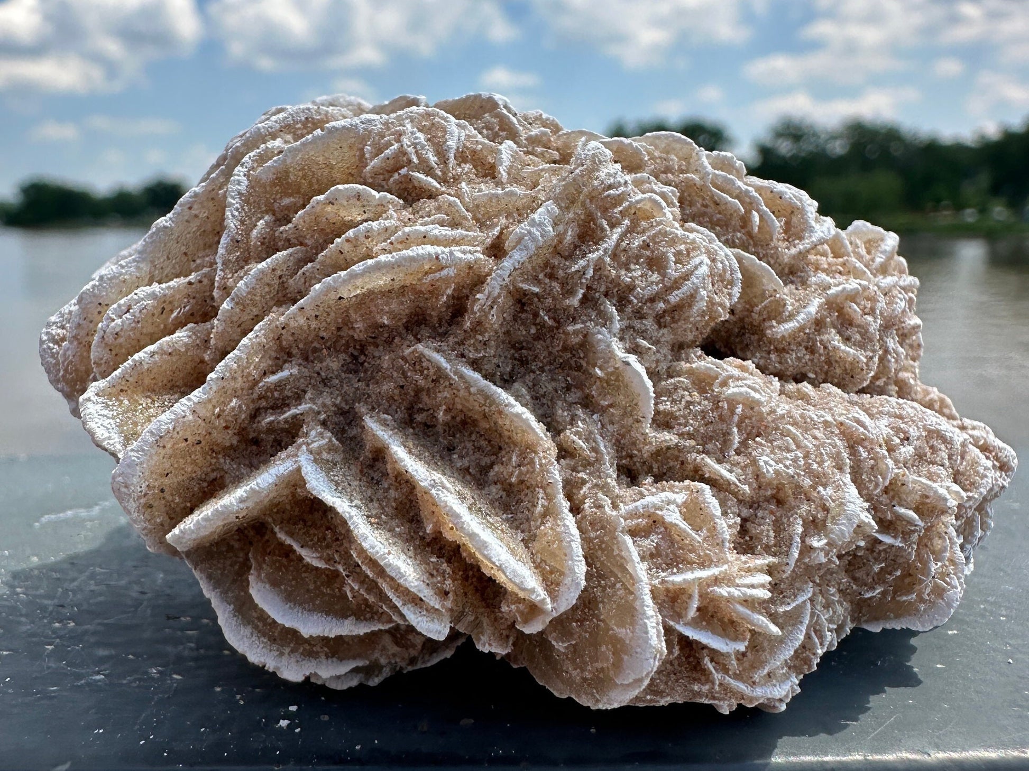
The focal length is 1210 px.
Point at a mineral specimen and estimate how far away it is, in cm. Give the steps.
Pixel: (523, 404)
Endpoints: (47, 325), (998, 490)
Apparent size = sqrt((998 - 47)^2 + (490 - 325)^2) = 965 px
Physical size ≈ 10.0 cm
Distance = focal length * physical size / apparent size = 1210 * 10.0 / 965 = 12.5 cm
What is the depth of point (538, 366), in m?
0.13
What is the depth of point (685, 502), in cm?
12.1
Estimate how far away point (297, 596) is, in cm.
12.1
